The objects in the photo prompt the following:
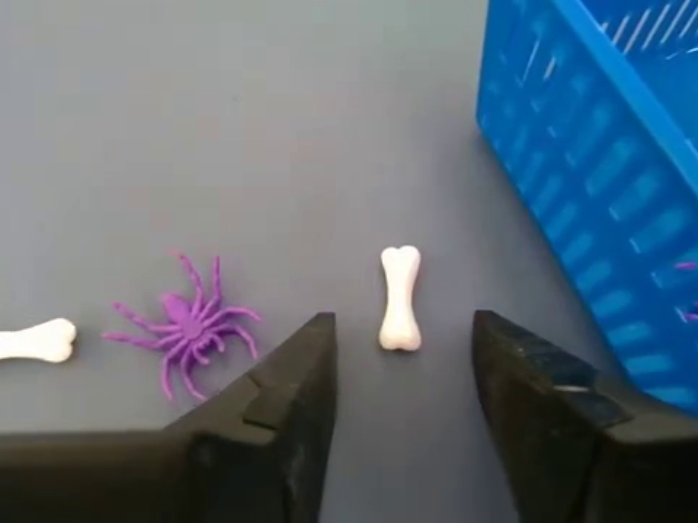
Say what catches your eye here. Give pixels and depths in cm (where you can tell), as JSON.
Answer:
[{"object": "white bone", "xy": [400, 295], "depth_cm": 11.1}, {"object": "purple spider", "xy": [185, 333], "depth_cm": 10.7}, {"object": "blue tray", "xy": [681, 189]}]

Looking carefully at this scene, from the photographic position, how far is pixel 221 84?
13.5 centimetres

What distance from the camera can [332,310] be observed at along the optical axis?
113 millimetres

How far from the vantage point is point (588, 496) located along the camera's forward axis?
6.1 cm

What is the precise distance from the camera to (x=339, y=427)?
0.340 ft

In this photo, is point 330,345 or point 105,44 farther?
point 105,44

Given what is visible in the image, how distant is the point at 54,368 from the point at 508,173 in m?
0.118

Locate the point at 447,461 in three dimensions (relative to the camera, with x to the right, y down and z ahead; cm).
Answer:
(2.1, 4.3, 10.2)

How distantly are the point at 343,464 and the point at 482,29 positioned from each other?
0.133 metres

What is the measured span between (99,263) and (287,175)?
0.050m

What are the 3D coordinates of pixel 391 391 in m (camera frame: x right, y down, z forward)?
(0.010, 0.029, 0.107)

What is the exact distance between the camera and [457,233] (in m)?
0.122

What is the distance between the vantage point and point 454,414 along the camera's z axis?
0.106m

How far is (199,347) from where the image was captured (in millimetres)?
107

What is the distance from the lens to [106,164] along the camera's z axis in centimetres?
12.4

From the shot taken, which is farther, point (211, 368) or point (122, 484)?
point (211, 368)

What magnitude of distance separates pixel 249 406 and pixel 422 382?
0.176 ft

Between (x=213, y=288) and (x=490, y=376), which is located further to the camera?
(x=213, y=288)
